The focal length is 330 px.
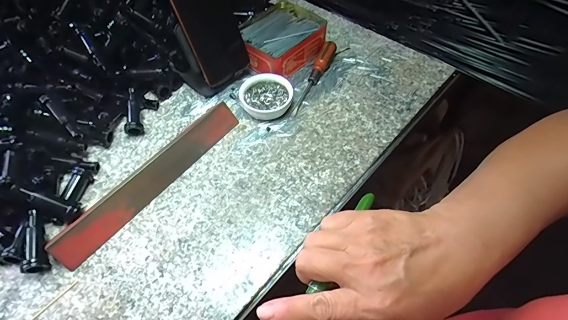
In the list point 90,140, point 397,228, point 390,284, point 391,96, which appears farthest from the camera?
point 391,96

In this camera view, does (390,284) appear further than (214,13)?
No

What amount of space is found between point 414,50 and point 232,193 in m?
0.385

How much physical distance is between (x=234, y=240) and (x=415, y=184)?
76.1 cm

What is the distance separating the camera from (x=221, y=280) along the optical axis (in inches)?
13.03

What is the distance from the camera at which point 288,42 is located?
19.80 inches

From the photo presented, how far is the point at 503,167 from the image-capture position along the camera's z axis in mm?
267

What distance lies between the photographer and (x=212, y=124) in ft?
1.426

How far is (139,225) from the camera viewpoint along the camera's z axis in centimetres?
36.5

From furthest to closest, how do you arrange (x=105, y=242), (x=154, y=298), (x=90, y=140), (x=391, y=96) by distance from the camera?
1. (x=391, y=96)
2. (x=90, y=140)
3. (x=105, y=242)
4. (x=154, y=298)

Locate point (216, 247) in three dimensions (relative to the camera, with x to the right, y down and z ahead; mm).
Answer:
(-73, 95, 351)

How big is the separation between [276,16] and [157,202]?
1.184 ft

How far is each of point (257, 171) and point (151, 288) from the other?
175 mm

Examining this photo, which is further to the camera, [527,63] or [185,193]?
[527,63]

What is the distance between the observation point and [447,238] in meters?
0.226

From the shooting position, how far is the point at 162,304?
317mm

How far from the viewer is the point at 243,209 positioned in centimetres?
37.6

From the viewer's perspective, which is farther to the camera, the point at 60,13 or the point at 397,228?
the point at 60,13

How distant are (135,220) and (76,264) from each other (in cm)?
7.1

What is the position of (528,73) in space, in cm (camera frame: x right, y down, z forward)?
(36.3, -12.8, 50.0)

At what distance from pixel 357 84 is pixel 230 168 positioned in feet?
0.770

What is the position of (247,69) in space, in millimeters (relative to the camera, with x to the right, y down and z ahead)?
(-58, -143, 515)

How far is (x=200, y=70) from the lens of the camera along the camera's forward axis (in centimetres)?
45.2
